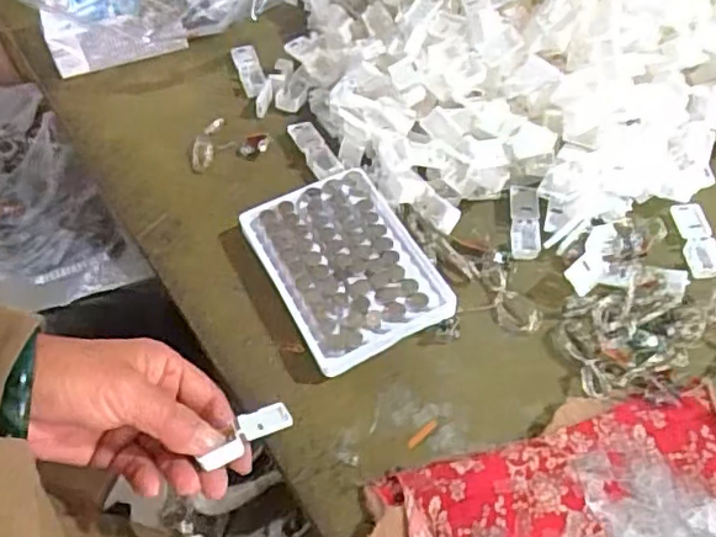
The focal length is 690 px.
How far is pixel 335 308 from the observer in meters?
0.426

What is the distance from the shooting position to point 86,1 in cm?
53.7

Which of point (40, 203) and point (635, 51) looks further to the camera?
point (40, 203)

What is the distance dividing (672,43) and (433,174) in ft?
0.620

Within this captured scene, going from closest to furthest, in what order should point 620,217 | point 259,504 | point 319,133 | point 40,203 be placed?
point 620,217 → point 319,133 → point 259,504 → point 40,203

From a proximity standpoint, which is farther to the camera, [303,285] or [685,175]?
[685,175]

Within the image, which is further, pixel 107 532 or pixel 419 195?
pixel 419 195

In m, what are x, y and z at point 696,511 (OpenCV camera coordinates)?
(0.175, 0.126, 0.361)

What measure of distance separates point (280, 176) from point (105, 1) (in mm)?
198

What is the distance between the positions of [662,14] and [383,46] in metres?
0.188

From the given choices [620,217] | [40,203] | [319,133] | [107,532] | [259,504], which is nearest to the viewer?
[107,532]

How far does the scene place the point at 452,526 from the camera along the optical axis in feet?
1.189

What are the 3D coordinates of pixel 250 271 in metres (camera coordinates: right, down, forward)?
(-0.071, 0.002, 0.458)

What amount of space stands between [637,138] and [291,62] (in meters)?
0.260

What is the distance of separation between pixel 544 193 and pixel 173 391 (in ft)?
0.879

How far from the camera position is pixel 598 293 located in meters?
0.440

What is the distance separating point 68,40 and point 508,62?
1.085 feet

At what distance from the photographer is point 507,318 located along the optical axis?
0.441 metres

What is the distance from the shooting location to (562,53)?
482mm

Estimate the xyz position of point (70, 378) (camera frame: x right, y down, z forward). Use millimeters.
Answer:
(-146, 56, 349)

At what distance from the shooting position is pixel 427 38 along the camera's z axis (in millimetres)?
477

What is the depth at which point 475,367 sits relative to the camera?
42.6 cm

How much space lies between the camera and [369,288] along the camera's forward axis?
43.0 centimetres
